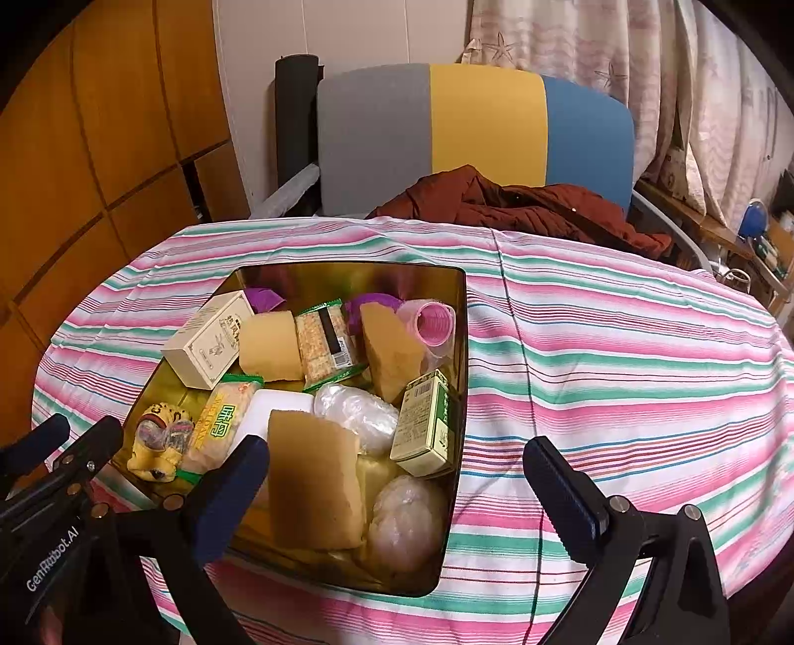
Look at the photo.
Prompt: Which has the larger depth value, the green-and-cream carton or the pink ribbed cup?
Response: The pink ribbed cup

Prompt: how far away is the cream box from the camera in this shot
[cm]
Response: 23.9 centimeters

Prompt: Teleop here, how wide is the green-and-cream carton so I can set the jaws? [cm]
Response: 3.5 centimeters

Prompt: Which is the more distant of the chair and the rust-red garment?
Response: The chair

Prompt: Give me the range from the camera to the tan sponge block. [cm]
Response: 14.2 centimeters

